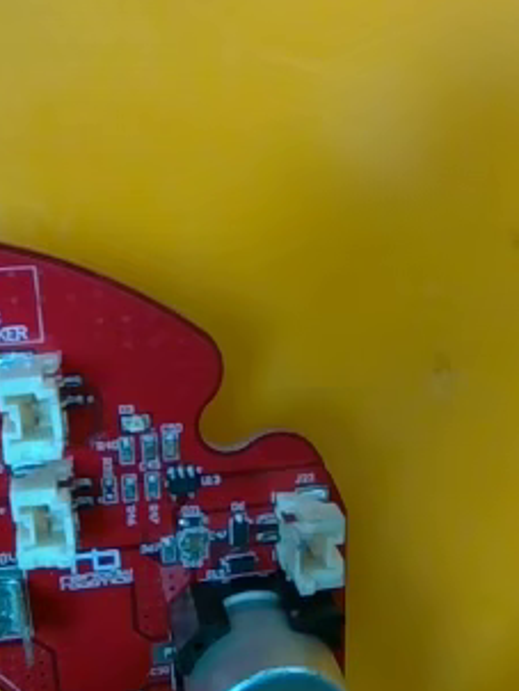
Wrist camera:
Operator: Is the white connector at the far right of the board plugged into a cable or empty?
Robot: Empty, nothing plugged in
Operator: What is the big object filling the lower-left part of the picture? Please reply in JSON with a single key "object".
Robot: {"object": "red circuit board"}
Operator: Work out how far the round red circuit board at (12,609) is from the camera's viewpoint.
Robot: 9.3 cm
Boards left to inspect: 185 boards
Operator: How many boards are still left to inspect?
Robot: There are 185 boards left to inspect.
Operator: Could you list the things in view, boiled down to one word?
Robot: Electronics
